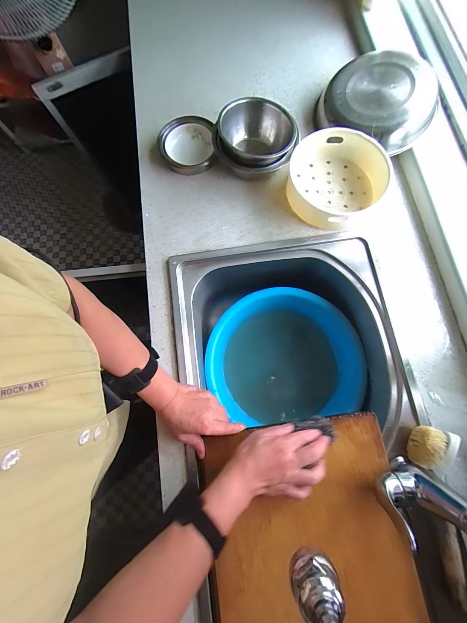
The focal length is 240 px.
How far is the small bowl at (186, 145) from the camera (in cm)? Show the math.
Edge pixels: (187, 115), (187, 175)
Physical size across the line of sight ~ 13.2 cm
Size in the image = 175 - 115 = 60 px
Distance = focal length * physical size / size in the image = 240 * 13.2 / 60 = 52.8 cm
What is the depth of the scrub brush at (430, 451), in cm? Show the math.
Edge pixels: (407, 442), (455, 458)
Physical size across the line of sight ~ 8.1 cm
Size in the image = sqrt((455 - 407)**2 + (458 - 442)**2) = 51 px
Distance = focal length * physical size / size in the image = 240 * 8.1 / 51 = 38.1 cm
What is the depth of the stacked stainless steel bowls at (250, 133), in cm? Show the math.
Edge pixels: (212, 137), (299, 137)
Physical size across the line of sight ~ 18.2 cm
Size in the image = 299 - 212 = 87 px
Distance = focal length * physical size / size in the image = 240 * 18.2 / 87 = 50.2 cm
